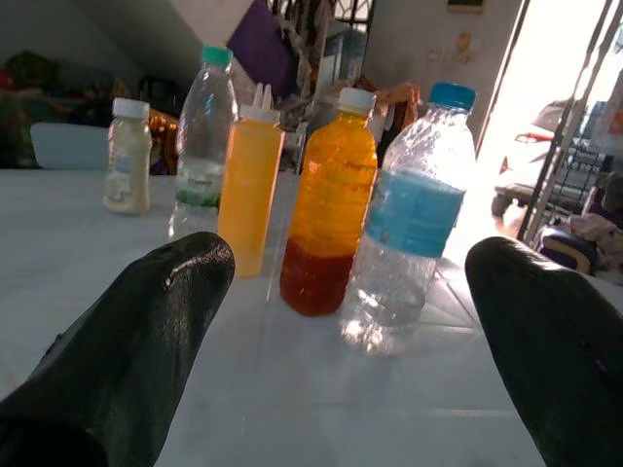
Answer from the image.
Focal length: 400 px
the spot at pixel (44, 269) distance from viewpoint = 34.2 cm.
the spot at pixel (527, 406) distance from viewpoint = 7.6 cm.
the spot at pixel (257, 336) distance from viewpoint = 31.3 cm.
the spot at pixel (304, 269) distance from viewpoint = 33.4 cm.
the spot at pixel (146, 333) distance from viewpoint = 6.1 cm.
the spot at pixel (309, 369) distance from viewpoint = 28.6 cm.
